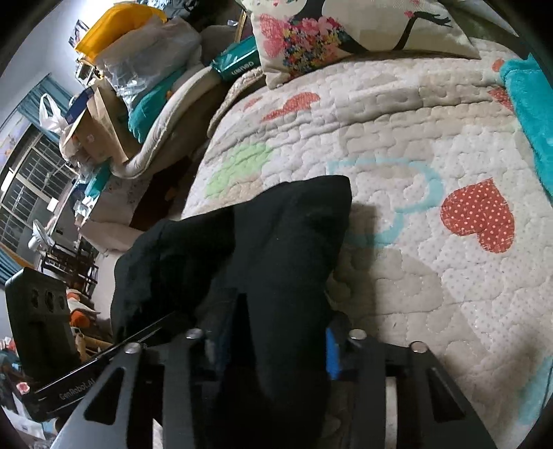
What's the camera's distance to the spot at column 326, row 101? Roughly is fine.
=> Maybe 20 centimeters.
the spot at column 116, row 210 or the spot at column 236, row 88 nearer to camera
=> The nearer one is the spot at column 236, row 88.
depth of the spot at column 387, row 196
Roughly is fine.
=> Depth: 14 centimeters.
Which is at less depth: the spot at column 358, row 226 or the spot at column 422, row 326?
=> The spot at column 422, row 326.
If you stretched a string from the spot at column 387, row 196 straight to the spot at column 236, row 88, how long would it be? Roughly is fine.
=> Approximately 42 centimeters.
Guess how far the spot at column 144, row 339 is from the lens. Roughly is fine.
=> That's 10 centimeters.
